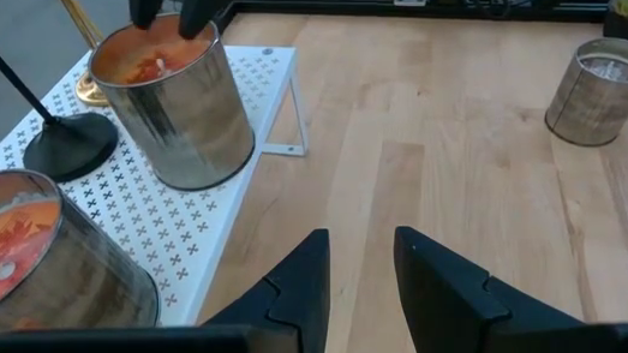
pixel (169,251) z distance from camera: 238mm
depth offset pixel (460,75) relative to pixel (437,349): 453mm
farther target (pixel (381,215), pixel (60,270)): pixel (381,215)
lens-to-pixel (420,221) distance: 390mm
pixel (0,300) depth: 129mm
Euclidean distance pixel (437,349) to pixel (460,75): 517mm
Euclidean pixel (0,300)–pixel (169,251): 110mm
